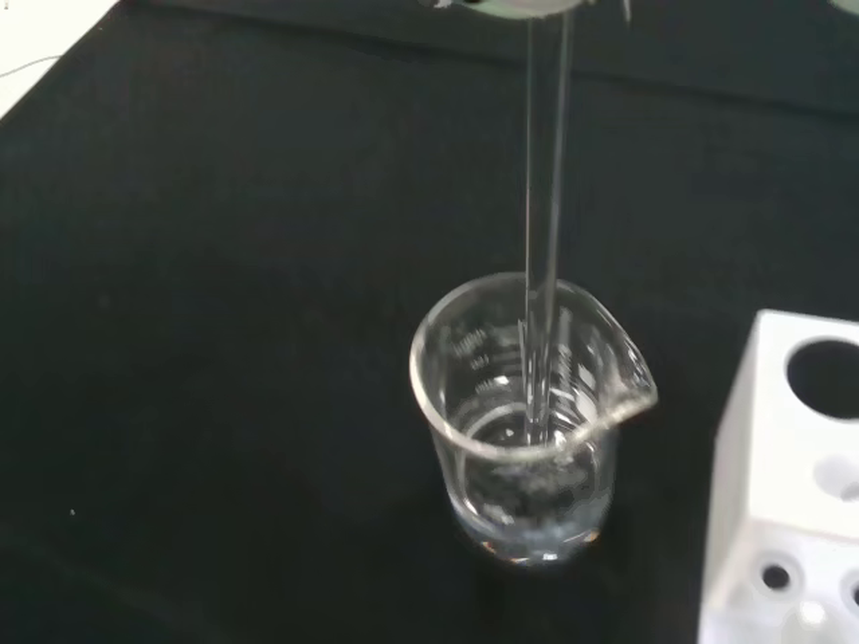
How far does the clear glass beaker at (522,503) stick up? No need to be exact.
~92 millimetres
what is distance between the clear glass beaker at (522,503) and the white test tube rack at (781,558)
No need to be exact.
~99 millimetres
